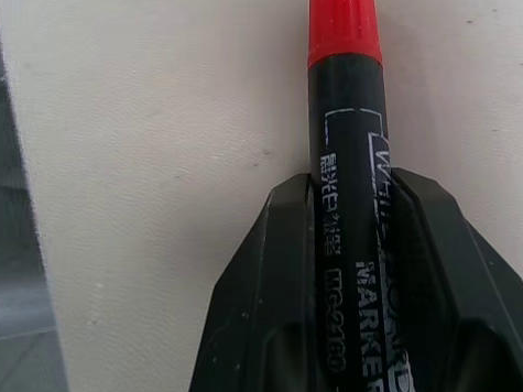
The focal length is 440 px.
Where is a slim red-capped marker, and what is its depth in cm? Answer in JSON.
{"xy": [362, 357], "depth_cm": 7.2}
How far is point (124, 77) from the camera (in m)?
0.125
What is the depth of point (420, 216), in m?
0.072
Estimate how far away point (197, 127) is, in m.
0.117
